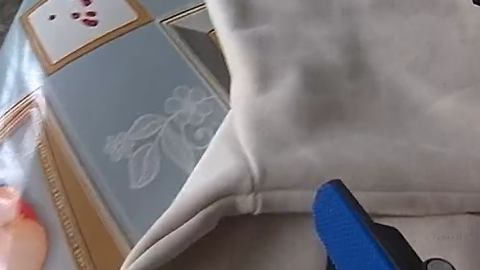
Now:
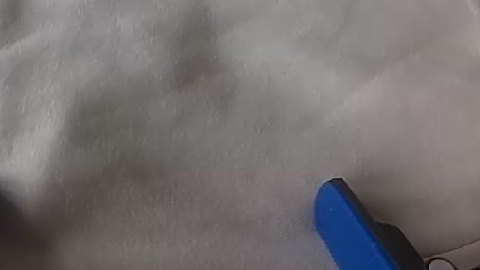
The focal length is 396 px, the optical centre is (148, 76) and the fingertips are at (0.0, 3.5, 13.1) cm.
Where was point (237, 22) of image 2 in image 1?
[374, 47]
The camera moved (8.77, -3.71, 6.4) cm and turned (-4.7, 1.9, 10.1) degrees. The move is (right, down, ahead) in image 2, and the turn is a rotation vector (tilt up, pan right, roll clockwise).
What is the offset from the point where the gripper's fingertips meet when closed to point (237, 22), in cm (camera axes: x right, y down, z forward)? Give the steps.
In image 1: (374, 47)
Lens distortion: too large to triangulate
Depth by eye ≈ 14.0 cm
Right of the camera = (x - centre x) × depth / focal length = (237 - 148) × 14.0 / 396 = 3.1 cm
Down from the camera = (y - centre y) × depth / focal length = (22 - 76) × 14.0 / 396 = -1.9 cm
Offset = (right, down, depth) - fingertips = (3.1, -1.9, 14.0) - (0.0, 3.5, 13.1) = (3.1, -5.4, 0.9) cm
Between the fingers? no
